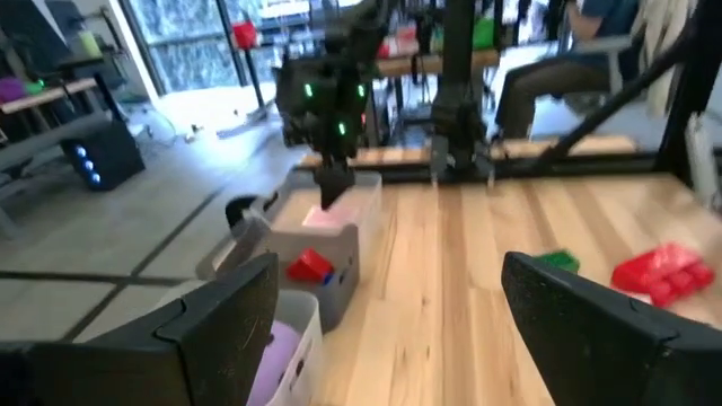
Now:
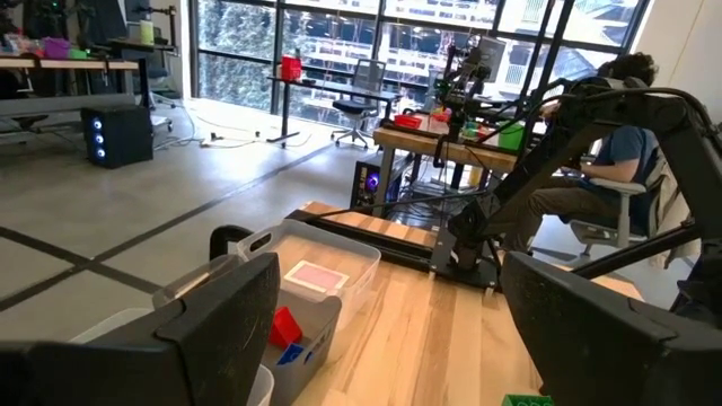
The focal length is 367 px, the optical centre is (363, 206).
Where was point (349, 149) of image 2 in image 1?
hidden
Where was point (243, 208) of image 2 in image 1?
[248, 186]
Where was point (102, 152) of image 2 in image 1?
[97, 177]
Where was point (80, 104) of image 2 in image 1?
[57, 137]
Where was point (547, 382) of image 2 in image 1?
on the gripper
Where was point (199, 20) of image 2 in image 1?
[135, 14]
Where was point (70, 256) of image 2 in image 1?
[108, 279]
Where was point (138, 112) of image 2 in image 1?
[114, 127]
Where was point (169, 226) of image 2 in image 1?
[186, 224]
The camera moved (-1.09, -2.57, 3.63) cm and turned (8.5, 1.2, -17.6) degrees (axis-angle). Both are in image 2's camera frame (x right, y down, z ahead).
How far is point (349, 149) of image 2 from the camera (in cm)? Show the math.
In image 1: hidden, so can't triangulate
Estimated depth ≈ 472.6 cm
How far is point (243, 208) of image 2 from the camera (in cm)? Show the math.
In image 1: (248, 186)
Lens distortion: small
With the camera's turn undone = (248, 186) rotated by (-8.5, -1.2, 17.6) degrees = (243, 205)
Disparity in y = 205 - 208 = -3 px, too small to triangulate
Estimated depth ≈ 278.7 cm
